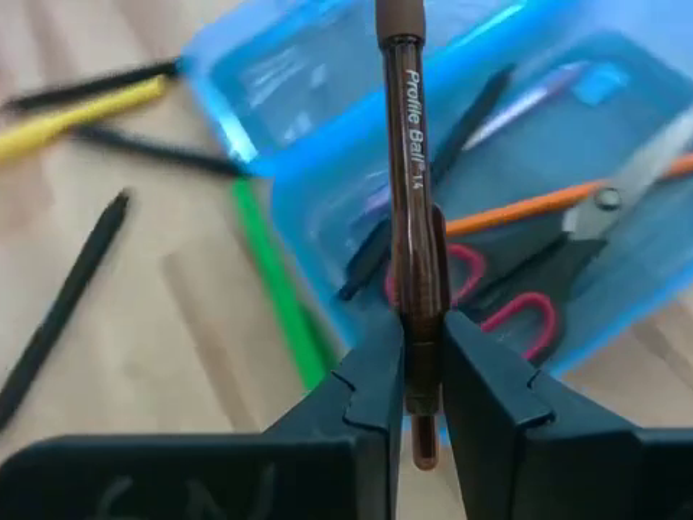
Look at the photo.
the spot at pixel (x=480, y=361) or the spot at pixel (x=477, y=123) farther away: spot at pixel (x=477, y=123)
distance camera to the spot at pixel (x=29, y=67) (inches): 14
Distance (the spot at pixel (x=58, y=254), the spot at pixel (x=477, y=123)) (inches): 10
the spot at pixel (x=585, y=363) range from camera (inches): 7
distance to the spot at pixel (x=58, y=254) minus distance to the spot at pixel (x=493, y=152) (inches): 2
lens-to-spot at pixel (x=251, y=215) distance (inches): 10
